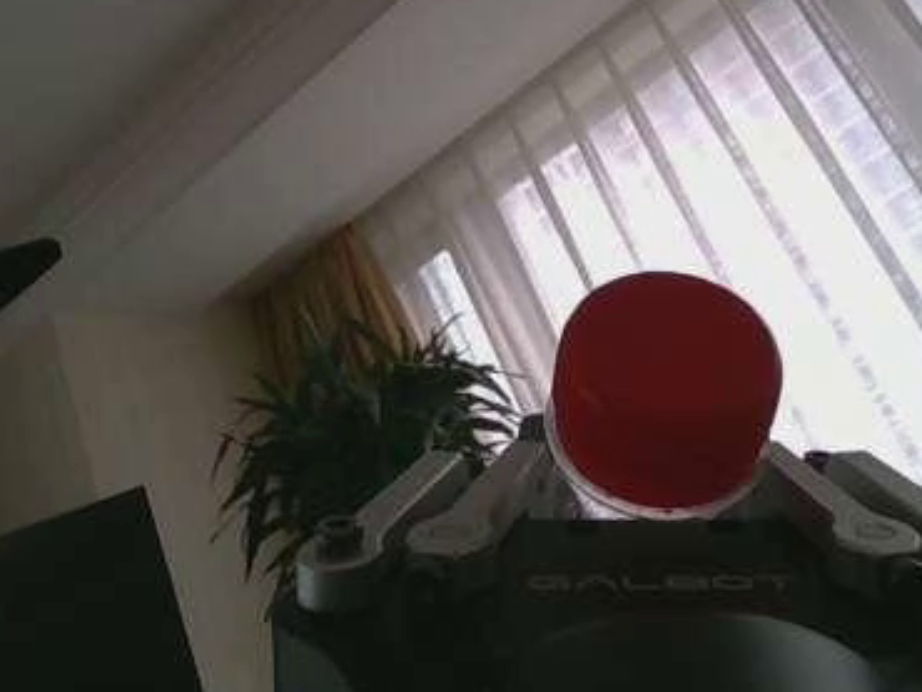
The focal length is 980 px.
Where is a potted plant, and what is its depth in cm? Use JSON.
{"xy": [325, 439], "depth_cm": 211.1}
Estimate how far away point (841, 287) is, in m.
2.52
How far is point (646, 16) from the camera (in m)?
2.90
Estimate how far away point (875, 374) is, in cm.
244.5
